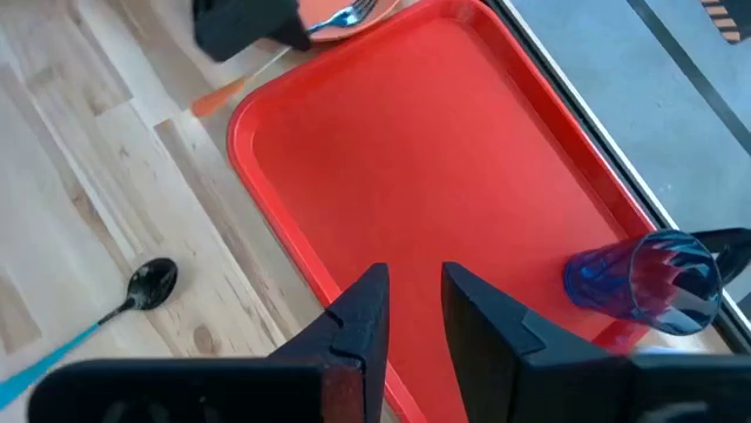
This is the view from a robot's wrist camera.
<question>how much sideways and how much vertical for the gripper to target the spoon located at column 153, row 281
Report lengths in mm.</question>
<answer>The end effector points straight at the spoon located at column 153, row 281 after shifting 226 mm to the left and 129 mm down.</answer>
<question>Give the lateral move that would center the gripper on the teal handle located at column 17, row 383. Report lengths in mm.</question>
<answer>The off-center distance of the teal handle located at column 17, row 383 from the gripper centerline is 347 mm to the left.</answer>
<question>Horizontal and vertical move so the jaws point at the fork located at column 204, row 107 (mm)?</question>
<answer>Lining up the fingers on the fork located at column 204, row 107 means moving them 206 mm to the left and 18 mm up.</answer>
<question>Determine the axial distance between the fingertips and the fork located at column 204, row 107. Report lengths in mm.</question>
<answer>The approach-axis offset between the TCP and the fork located at column 204, row 107 is 334 mm.</answer>
